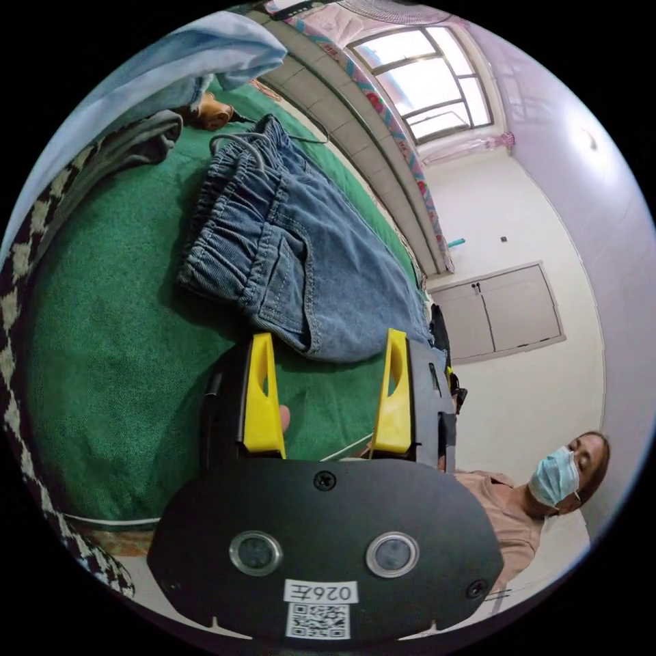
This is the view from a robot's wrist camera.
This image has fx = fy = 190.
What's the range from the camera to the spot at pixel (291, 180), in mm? 235 millimetres.
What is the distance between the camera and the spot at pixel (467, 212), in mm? 2683 millimetres.
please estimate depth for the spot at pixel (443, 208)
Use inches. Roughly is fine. 116 inches.
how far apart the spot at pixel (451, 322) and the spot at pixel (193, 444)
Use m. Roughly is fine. 3.57 metres.
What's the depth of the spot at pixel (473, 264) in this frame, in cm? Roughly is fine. 268 centimetres.
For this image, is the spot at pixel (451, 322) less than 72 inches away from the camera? Nope.
